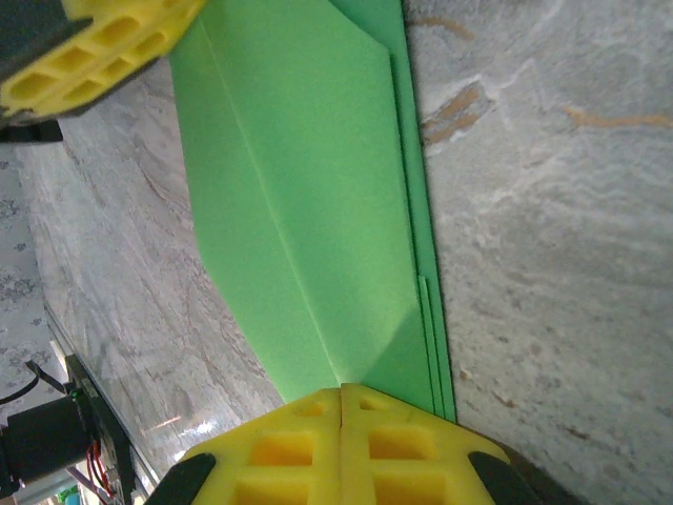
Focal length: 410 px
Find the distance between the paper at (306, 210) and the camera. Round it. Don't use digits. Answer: nine centimetres
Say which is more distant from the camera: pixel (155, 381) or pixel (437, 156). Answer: pixel (155, 381)
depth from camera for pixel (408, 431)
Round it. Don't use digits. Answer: seven centimetres
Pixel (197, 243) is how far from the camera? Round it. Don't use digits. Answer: fourteen centimetres
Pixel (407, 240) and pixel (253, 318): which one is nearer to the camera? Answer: pixel (407, 240)
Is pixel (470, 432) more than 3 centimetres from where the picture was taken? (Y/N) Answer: Y
